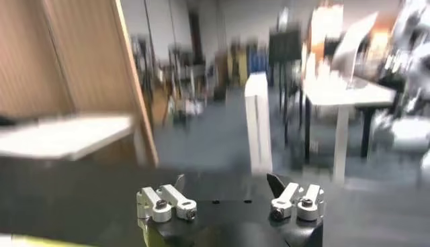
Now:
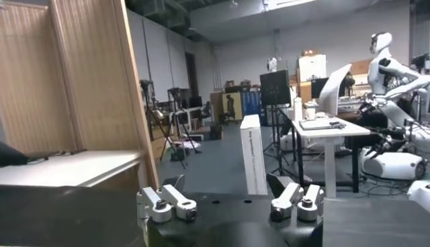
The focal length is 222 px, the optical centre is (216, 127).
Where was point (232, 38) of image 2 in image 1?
out of view
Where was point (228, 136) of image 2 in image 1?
[232, 97]
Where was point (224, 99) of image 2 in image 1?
[229, 58]
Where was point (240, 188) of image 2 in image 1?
[243, 152]
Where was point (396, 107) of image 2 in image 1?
[422, 66]
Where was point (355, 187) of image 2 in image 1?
[363, 153]
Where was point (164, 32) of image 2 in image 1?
out of view
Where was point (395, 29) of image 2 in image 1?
out of view
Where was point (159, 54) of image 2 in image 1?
[159, 8]
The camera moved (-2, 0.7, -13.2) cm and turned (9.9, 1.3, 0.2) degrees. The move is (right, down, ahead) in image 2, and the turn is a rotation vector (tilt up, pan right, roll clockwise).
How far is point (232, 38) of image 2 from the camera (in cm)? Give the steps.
In image 1: out of view, so can't triangulate
Estimated depth ≈ 706.7 cm
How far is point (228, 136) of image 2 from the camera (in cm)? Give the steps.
In image 1: (232, 97)
Lens distortion: small
Without the rotation = (232, 97) rotated by (-9.9, -1.3, -0.2) degrees = (227, 136)
Parallax in x = 227 - 228 = -1 px, too small to triangulate
Estimated depth ≈ 559.6 cm
